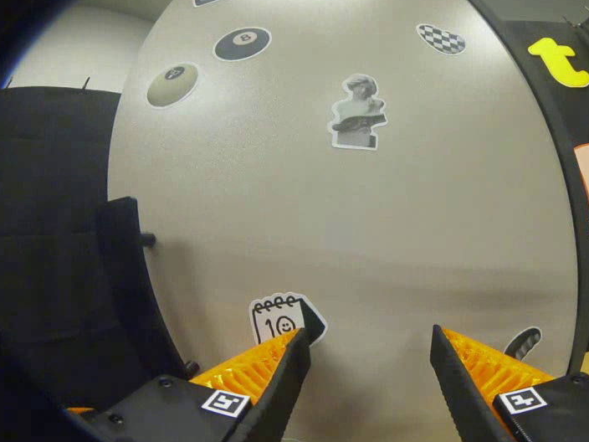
Q: Find the depth of pixel x=538, y=379. A rough figure will do.
A: roughly 51 millimeters
Q: Tell me the distance from the viewpoint to the cabinet door at x=366, y=249. A rough figure will do.
A: roughly 149 millimeters
Q: Along the viewing direction, how far away is pixel x=272, y=241? A rough figure will do.
A: roughly 150 millimeters
Q: Now find how far the cabinet door at x=366, y=249 is from pixel x=320, y=403. A rough figure will do.
A: roughly 121 millimeters
Q: Tell me the distance from the camera to pixel x=320, y=403. A rough figure will do.
A: roughly 137 millimeters
Q: Please report the distance between the lens and pixel x=261, y=175. A rough figure will do.
A: roughly 154 millimeters
